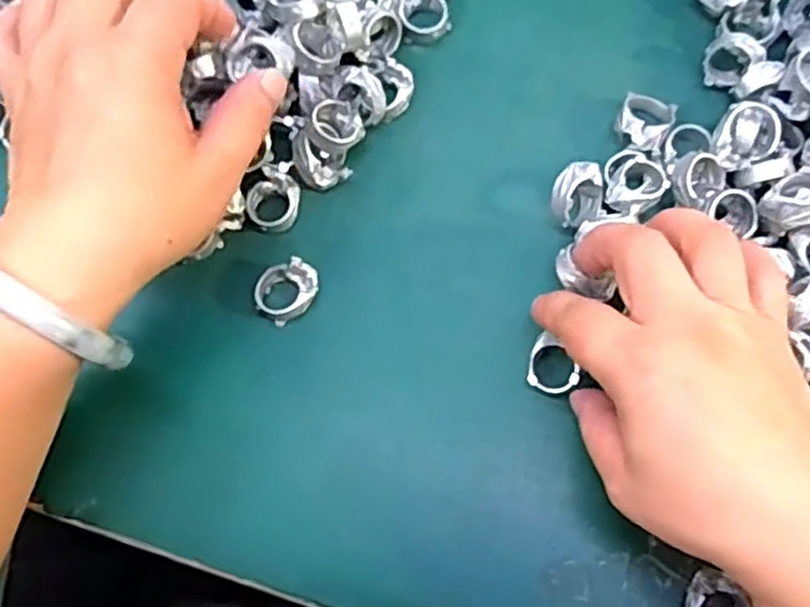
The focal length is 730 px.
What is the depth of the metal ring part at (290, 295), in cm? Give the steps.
Opposite edges: (306, 262), (266, 319)
True span: about 3.1 cm
Apparent span = sqrt((306 - 266)^2 + (319 - 262)^2) = 70 px
Distance from the camera = focal length * true span / apparent span = 730 * 3.1 / 70 = 32.3 cm
